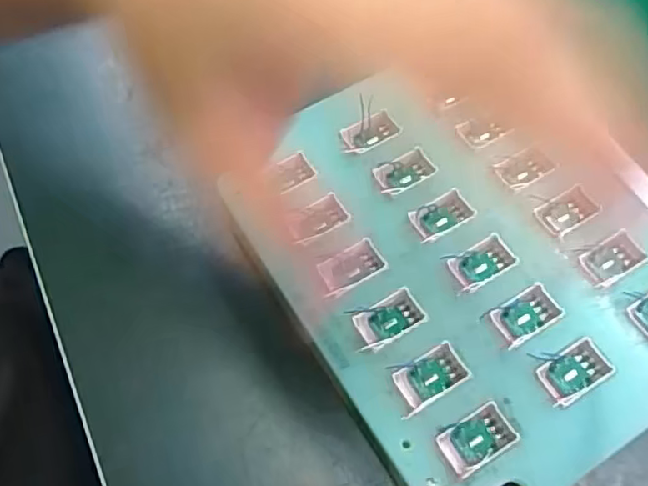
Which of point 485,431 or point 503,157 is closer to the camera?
point 485,431

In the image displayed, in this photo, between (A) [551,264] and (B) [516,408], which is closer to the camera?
(B) [516,408]

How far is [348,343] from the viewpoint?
0.867 feet

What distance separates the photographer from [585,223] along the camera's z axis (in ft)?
0.95

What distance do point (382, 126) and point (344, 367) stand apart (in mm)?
146

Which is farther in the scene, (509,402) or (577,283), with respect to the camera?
(577,283)

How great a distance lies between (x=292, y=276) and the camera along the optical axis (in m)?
0.28

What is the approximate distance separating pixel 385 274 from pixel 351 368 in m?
0.05

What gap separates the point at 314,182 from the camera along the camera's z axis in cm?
30.9

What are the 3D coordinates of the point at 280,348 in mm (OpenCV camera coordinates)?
(-31, 77, 416)

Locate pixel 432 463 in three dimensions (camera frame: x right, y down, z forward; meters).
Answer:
(0.045, 0.092, 0.240)

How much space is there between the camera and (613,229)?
11.32 inches

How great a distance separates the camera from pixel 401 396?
0.25 m

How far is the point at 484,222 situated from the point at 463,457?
4.52 inches

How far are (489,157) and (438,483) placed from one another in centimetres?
17.0

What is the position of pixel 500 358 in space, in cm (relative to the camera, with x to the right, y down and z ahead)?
(8.0, 5.2, 25.9)

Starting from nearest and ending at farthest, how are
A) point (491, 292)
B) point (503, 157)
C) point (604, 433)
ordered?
1. point (604, 433)
2. point (491, 292)
3. point (503, 157)

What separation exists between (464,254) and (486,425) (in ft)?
0.27

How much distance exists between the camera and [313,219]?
302mm

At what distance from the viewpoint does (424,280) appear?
0.913 ft

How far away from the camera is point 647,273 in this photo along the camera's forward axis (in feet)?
0.91

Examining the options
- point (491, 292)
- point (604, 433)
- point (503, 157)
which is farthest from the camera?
point (503, 157)

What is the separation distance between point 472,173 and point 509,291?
0.07 metres
